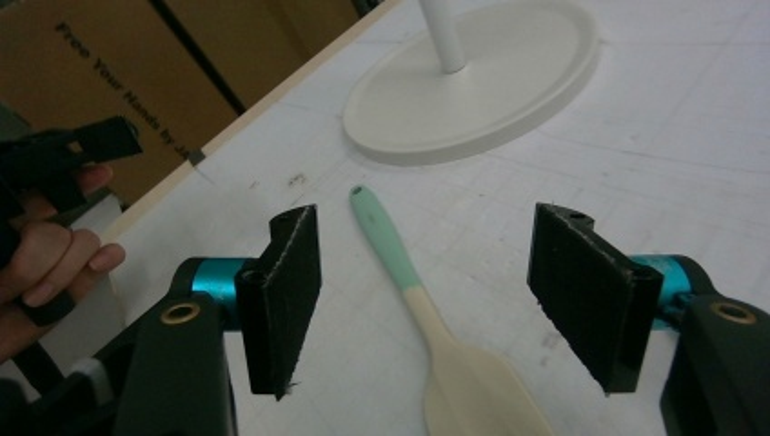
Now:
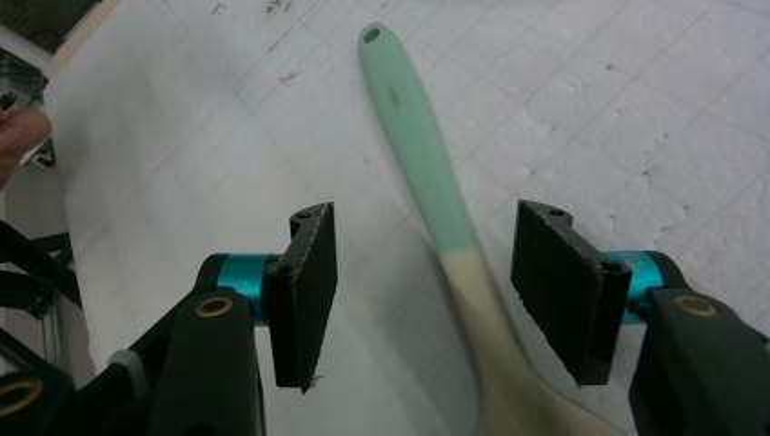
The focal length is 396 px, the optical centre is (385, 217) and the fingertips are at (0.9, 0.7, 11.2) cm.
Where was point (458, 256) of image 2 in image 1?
[411, 291]
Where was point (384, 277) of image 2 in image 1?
[370, 313]
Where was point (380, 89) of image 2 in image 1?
[363, 216]
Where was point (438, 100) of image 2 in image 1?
[397, 220]
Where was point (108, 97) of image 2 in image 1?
[163, 248]
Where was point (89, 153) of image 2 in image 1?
[145, 289]
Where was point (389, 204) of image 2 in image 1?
[372, 275]
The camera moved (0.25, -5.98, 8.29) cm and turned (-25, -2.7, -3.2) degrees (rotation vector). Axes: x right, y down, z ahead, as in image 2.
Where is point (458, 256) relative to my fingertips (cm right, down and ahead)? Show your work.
Match in image 1: (411, 291)
Lens distortion: small
With the camera's turn undone = (411, 291) rotated by (25, 2.7, 3.2) degrees = (431, 117)
Shift in y = 117 - 256 = -139 px
Pixels from centre = 117 - 217 = -100 px
Depth = (focal length * move down - pixels from centre * move ahead) / shift = (396 * (-5.98) - (-100) * 8.29) / (-139) = (-2368.08 - (-829)) / (-139) = -1539.08 / (-139) = 11.1 cm
Right of the camera = (x - centre x) * depth / focal length = (458 - 385) * 11.1 / 396 = 2.0 cm
Down from the camera = (y - centre y) * depth / focal length = (256 - 217) * 11.1 / 396 = 1.1 cm
From the fingertips = (right, down, depth) - fingertips = (2.0, 1.1, 11.1) - (0.9, 0.7, 11.2) = (1.1, 0.4, -0.1) cm
If I closed now, would that point be between the fingertips? yes
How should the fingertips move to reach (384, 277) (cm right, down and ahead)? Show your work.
Match in image 1: (370, 313)
Lens distortion: small
With the camera's turn undone = (370, 313) rotated by (25, 2.7, 3.2) degrees = (389, 137)
Shift in y = 137 - 277 = -140 px
Pixels from centre = 137 - 217 = -80 px
Depth = (focal length * move down - pixels from centre * move ahead) / shift = (396 * (-5.98) - (-80) * 8.29) / (-140) = (-2368.08 - (-663.2)) / (-140) = -1704.88 / (-140) = 12.2 cm
Right of the camera = (x - centre x) * depth / focal length = (384 - 385) * 12.2 / 396 = 0.0 cm
Down from the camera = (y - centre y) * depth / focal length = (277 - 217) * 12.2 / 396 = 1.8 cm
From the fingertips = (right, down, depth) - fingertips = (0.0, 1.8, 12.2) - (0.9, 0.7, 11.2) = (-0.9, 1.1, 1.0) cm
If I closed now, would that point be between the fingertips? maybe
